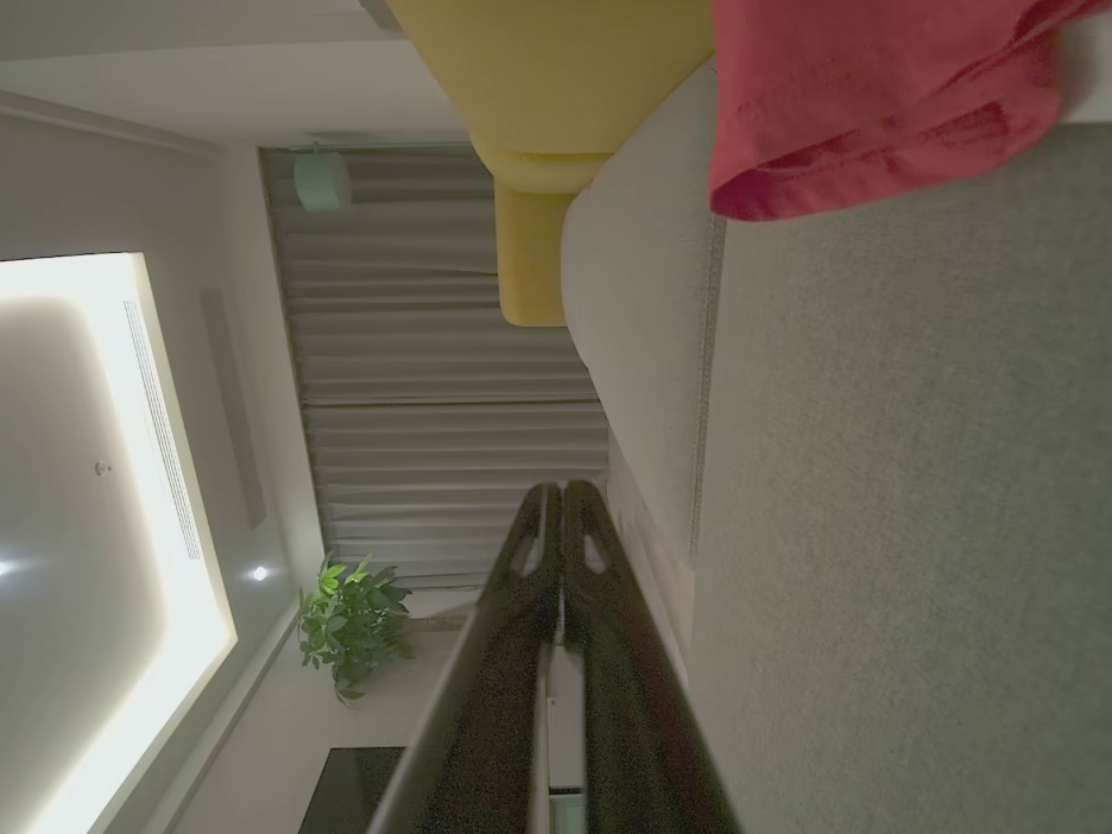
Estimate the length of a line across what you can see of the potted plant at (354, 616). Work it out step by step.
Physical size ≈ 72.9 cm
Opposite edges: (354, 570), (354, 699)
Size in the image = 699 − 570 = 129 px
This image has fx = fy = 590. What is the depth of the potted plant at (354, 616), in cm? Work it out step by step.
Depth = focal length × physical size / size in the image = 590 × 72.9 / 129 = 333.4 cm
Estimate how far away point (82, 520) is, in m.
2.576
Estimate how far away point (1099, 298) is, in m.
0.125
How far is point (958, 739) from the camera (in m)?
0.167
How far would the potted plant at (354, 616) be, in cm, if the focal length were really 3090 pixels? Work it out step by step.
Depth = focal length × physical size / size in the image = 3090 × 72.9 / 129 = 1746.2 cm
